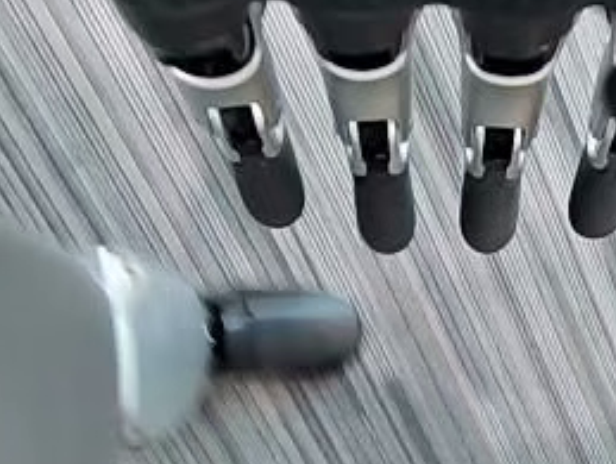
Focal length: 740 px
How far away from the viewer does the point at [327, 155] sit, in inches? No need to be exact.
That's 21 in.
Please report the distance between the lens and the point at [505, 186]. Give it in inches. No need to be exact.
Close to 7 in.
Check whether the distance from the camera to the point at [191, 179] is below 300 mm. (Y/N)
N
